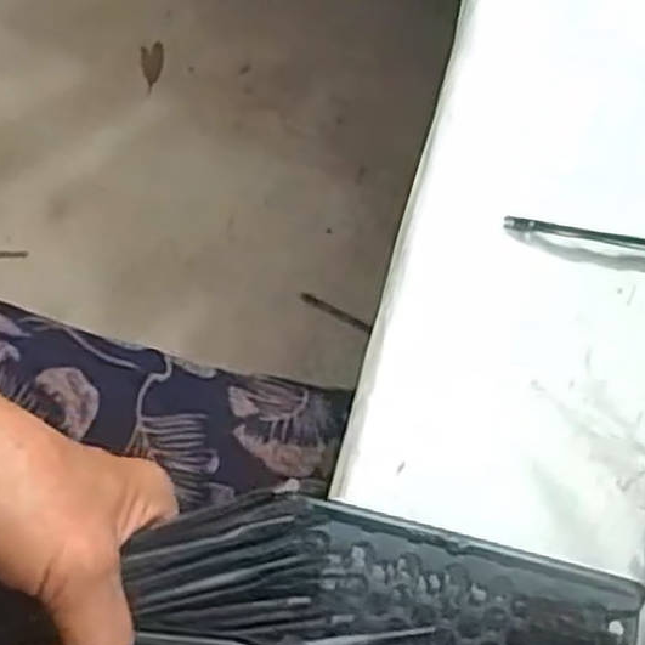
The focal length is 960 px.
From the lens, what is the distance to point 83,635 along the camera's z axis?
1.015 ft

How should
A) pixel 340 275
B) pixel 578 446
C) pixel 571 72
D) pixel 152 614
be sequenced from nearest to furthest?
pixel 152 614, pixel 578 446, pixel 571 72, pixel 340 275

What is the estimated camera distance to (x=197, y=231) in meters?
1.088

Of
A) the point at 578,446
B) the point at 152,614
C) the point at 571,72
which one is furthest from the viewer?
the point at 571,72

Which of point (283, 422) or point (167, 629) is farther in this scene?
point (283, 422)

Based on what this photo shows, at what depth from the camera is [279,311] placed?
3.452 feet

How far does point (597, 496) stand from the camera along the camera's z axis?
0.453 meters

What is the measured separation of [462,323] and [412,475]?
0.078 meters

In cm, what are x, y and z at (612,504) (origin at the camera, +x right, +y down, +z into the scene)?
(13.7, 8.6, 45.2)

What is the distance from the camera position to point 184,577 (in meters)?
0.334

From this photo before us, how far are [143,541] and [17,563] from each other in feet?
0.155

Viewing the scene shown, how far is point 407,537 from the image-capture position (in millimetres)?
361

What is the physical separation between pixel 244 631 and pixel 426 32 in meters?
0.908

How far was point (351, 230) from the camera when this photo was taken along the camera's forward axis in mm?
1070

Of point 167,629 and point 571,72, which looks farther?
point 571,72

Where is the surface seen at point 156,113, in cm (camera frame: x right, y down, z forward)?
(-19.6, -24.6, 112.7)

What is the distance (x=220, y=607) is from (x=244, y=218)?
78.3cm

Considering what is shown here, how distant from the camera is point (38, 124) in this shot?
3.682 ft

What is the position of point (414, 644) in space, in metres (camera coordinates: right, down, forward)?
(0.034, 0.117, 0.349)

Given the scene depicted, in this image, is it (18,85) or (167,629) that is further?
(18,85)

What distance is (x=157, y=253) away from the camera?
1.086 metres

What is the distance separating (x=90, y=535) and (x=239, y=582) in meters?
0.058

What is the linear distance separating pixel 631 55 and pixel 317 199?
59.6cm
